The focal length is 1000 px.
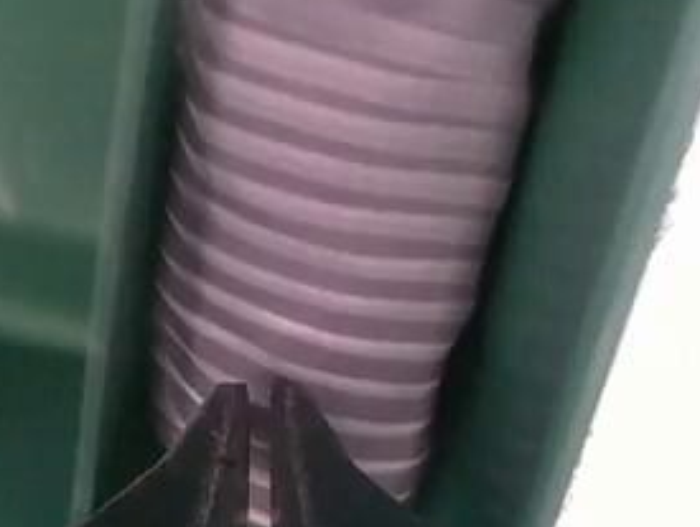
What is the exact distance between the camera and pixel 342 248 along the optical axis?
13.6 cm

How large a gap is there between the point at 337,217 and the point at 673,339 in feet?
0.326

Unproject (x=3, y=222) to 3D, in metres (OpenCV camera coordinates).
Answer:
(-0.070, -0.008, 0.198)

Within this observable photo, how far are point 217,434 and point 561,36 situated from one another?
0.229 feet

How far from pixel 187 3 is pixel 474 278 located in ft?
0.182

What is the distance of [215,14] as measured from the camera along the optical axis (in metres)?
0.130

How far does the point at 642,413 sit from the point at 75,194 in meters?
0.124

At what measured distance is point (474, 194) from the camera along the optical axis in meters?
0.137

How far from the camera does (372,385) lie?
14.4 cm

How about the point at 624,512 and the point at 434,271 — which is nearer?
the point at 434,271

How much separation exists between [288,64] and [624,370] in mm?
113

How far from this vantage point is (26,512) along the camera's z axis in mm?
157

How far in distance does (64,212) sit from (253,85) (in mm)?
81

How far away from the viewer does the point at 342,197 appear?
133 mm

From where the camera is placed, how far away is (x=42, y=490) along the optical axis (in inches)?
6.42

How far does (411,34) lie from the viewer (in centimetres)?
12.6

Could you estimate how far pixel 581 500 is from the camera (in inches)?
8.70

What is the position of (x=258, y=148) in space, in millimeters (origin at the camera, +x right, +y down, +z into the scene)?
(-12, -15, 132)

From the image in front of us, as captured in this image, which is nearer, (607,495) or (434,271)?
(434,271)

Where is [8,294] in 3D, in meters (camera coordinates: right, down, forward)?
(-0.071, 0.006, 0.203)
